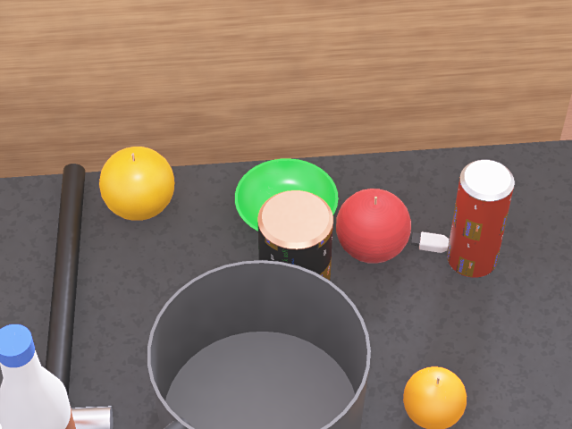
<question>Which one is farther, camera-wise: the spot at <86, 402> or the spot at <0, 45>?</question>
<answer>The spot at <0, 45>.</answer>
<question>What's the distance from my viewpoint to the spot at <290, 211>?</question>
<answer>4.0 ft.</answer>
<question>Give the depth of the can @ <297, 231> relative to the camera.</question>
<answer>3.9 ft.</answer>
<question>I want to know how far the plug @ <430, 241> is from the camera.</question>
<answer>4.3 ft.</answer>
<question>Give the depth of the spot at <242, 340> relative to the camera.</question>
<answer>4.1 ft.</answer>
<question>Camera distance of the spot at <382, 217>?</question>
<answer>4.1 ft.</answer>
<question>From this vantage point, how far off is the spot at <496, 193>?</question>
<answer>3.9 ft.</answer>
<question>What distance is the spot at <63, 213> from the camera at?</question>
<answer>4.3 ft.</answer>
